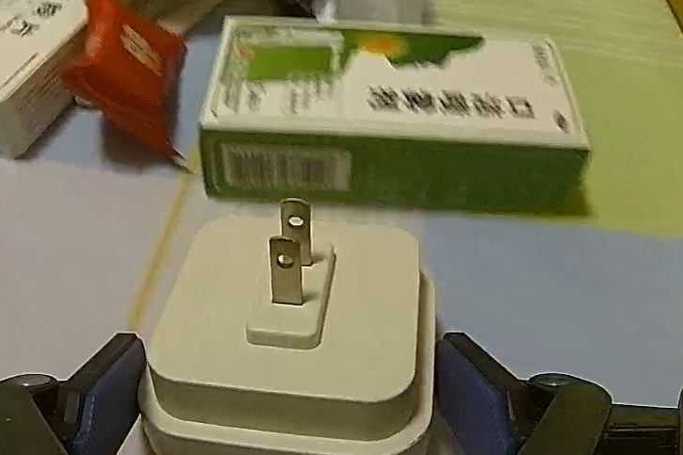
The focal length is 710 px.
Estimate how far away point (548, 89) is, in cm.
21.1
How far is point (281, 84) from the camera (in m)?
0.211
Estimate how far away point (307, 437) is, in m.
0.119
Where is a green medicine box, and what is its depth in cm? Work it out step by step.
Location: (388, 116)
Opposite edges: (202, 104), (585, 127)
Span in pixels = sqrt((585 - 202)^2 + (127 - 104)^2) = 384 px
Real span: about 11.5 cm
Depth = focal length * real span / span in pixels = 710 * 11.5 / 384 = 21.3 cm
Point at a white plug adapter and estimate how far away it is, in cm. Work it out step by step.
Location: (289, 356)
Opposite edges: (149, 329), (434, 359)
Span in pixels = sqrt((434 - 149)^2 + (359 - 329)^2) = 287 px
Real span: about 5.3 cm
Depth = focal length * real span / span in pixels = 710 * 5.3 / 287 = 13.1 cm
